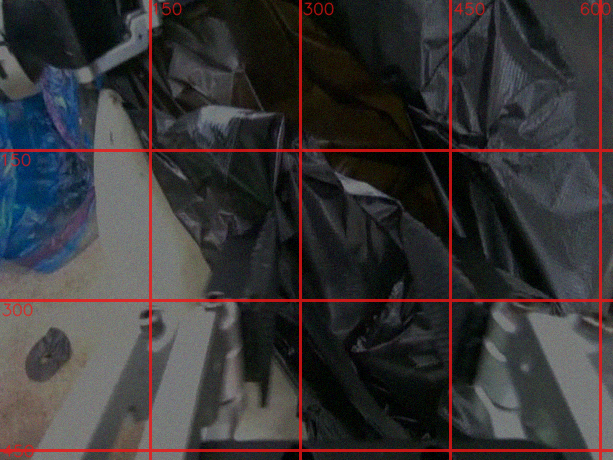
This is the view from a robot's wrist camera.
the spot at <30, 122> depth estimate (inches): 22.0
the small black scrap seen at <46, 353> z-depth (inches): 20.4
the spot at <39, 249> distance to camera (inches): 22.0
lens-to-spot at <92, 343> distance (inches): 20.8
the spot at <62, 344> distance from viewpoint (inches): 20.7
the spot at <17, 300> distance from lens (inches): 22.0
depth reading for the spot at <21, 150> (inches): 21.4
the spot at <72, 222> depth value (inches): 23.3
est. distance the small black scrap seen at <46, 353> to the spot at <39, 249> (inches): 5.6
